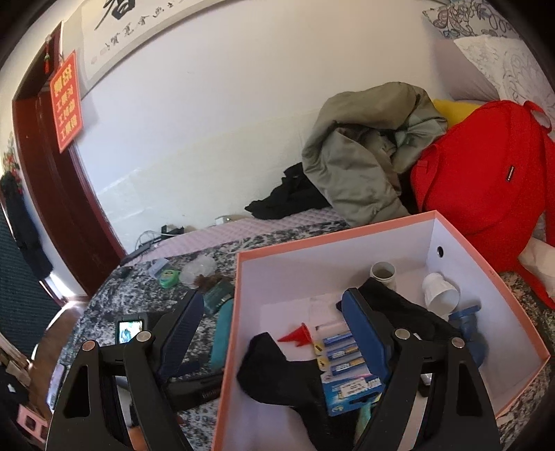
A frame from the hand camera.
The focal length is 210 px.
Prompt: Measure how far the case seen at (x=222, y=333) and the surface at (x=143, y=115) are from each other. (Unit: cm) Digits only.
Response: 84.6

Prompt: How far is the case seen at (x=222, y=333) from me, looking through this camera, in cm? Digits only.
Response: 32.6

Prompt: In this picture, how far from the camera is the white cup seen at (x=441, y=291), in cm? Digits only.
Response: 24.5

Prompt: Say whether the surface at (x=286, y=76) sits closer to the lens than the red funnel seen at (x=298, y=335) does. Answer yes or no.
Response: no

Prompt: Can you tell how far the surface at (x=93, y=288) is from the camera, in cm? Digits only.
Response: 133.6

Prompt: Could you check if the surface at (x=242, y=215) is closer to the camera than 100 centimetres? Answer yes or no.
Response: yes

